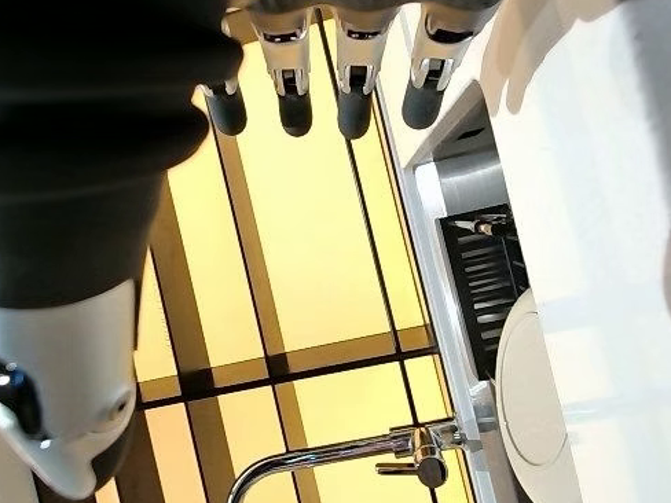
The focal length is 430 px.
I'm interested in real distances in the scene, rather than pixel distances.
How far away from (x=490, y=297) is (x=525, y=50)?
0.444m

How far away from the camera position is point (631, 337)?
146 mm

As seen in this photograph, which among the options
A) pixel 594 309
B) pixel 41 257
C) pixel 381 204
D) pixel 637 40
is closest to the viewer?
pixel 41 257

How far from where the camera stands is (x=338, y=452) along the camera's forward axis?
2.107ft

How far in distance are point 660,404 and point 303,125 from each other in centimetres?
14.6

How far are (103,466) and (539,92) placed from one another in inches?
6.70

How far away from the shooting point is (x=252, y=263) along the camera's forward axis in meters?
0.809

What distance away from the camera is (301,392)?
2.601 ft

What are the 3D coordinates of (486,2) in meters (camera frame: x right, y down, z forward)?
(0.029, -0.049, 0.087)

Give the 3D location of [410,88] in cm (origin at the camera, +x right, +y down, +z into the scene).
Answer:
(2.4, -5.2, 14.1)

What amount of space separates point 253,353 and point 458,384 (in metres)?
0.373

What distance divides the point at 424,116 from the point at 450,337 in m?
0.498

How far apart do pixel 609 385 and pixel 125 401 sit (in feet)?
0.524

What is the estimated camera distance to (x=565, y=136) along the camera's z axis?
5.99 inches

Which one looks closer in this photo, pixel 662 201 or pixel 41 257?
pixel 41 257

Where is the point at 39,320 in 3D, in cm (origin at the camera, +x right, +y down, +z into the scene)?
(-4.3, 1.0, 6.0)

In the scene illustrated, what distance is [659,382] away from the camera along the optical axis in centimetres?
14.0

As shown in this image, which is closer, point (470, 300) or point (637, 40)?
point (637, 40)

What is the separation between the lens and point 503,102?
0.185 m

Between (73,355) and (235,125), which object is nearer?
(73,355)

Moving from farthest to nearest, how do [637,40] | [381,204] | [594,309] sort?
[381,204]
[594,309]
[637,40]

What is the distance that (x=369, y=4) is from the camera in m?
0.083

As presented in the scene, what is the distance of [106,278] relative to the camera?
6.2 cm
